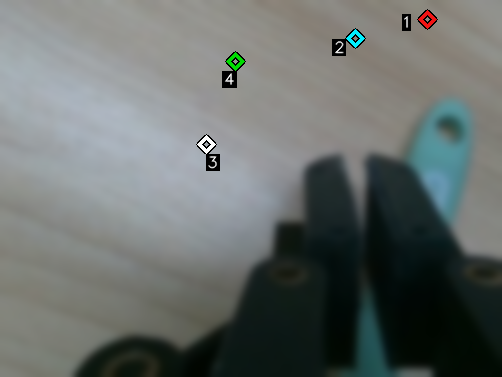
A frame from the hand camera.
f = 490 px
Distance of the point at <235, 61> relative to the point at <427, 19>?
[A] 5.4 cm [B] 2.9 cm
A
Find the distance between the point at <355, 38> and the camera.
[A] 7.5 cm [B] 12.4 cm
B
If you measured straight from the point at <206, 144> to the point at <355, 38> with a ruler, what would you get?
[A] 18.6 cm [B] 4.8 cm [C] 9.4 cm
B
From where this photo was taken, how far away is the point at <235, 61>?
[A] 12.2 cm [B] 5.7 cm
A
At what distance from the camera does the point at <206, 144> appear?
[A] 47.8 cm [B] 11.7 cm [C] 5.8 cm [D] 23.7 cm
B
